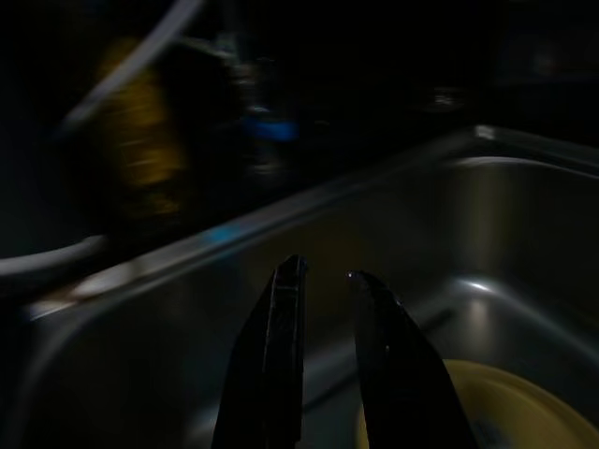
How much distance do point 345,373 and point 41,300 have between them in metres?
0.301

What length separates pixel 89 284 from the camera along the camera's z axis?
0.320 meters

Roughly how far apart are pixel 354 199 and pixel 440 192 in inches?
4.12

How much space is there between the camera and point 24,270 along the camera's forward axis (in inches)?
10.62

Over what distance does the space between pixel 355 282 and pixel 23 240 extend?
0.947ft

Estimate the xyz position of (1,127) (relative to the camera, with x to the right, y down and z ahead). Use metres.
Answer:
(-0.206, -0.064, 0.259)

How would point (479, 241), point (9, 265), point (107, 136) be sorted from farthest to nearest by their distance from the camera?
point (479, 241) > point (107, 136) > point (9, 265)

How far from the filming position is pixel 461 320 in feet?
1.478

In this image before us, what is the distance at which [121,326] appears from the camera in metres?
0.316

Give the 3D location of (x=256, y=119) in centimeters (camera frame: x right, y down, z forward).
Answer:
(-4.2, -9.6, 35.5)

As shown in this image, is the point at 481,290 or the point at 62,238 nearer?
the point at 62,238

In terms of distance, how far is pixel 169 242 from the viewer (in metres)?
0.347

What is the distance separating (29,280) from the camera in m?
0.297

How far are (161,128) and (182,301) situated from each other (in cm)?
16.3

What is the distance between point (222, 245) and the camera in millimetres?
346

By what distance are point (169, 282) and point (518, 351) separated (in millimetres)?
368

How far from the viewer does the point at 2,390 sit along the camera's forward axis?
0.796ft

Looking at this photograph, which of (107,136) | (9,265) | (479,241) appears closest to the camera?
(9,265)

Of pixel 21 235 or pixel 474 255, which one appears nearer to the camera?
pixel 21 235

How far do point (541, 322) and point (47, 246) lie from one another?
485 mm

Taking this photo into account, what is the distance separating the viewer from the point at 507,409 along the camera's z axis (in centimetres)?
33.3

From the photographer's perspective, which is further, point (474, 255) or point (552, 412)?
point (474, 255)

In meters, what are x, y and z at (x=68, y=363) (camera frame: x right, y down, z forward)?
(-0.177, 0.108, 0.286)
